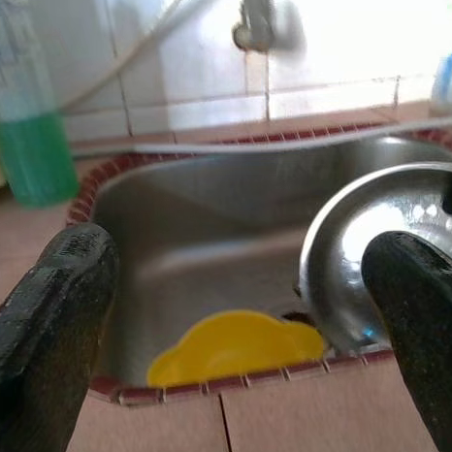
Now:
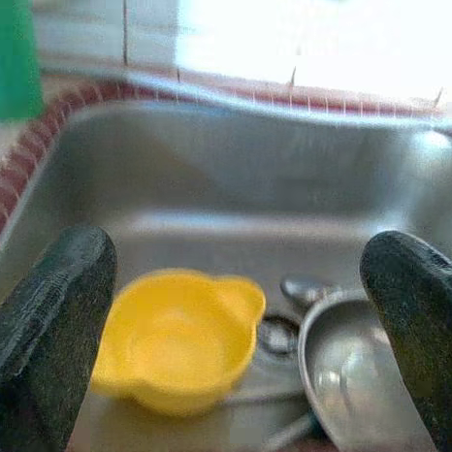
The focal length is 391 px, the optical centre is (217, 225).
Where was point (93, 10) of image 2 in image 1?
[100, 102]
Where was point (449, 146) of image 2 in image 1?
[406, 145]
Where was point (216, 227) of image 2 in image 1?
[230, 252]
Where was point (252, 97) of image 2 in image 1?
[236, 142]
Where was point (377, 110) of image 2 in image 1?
[341, 129]
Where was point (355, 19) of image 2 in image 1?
[306, 61]
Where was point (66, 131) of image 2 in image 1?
[98, 201]
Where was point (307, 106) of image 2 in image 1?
[282, 139]
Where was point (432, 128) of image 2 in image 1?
[388, 134]
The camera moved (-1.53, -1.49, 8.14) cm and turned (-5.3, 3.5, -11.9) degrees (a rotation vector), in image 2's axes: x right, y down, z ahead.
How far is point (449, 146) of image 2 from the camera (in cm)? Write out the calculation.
Same point in image 1: (406, 145)
Lens distortion: small
With the camera's turn undone = (406, 145) rotated by (5.3, -3.5, 11.9) degrees = (397, 148)
Shift in x = 397 - 449 = -52 px
Pixels from centre = 397 - 217 = 180 px
Depth = (focal length * move right - pixels from centre * move ahead) / shift = (391 * (-1.53) - 180 * 8.14) / (-52) = (-598.23 - 1465.2) / (-52) = -2063.43 / (-52) = 39.7 cm
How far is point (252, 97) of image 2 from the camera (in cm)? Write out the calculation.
Same point in image 1: (236, 142)
Lens distortion: small
With the camera's turn undone = (236, 142) rotated by (5.3, -3.5, 11.9) degrees = (233, 107)
Shift in x = 233 - 252 = -19 px
Pixels from centre = 233 - 217 = 16 px
Depth = (focal length * move right - pixels from centre * move ahead) / shift = (391 * (-1.53) - 16 * 8.14) / (-19) = (-598.23 - 130.24) / (-19) = -728.47 / (-19) = 38.3 cm
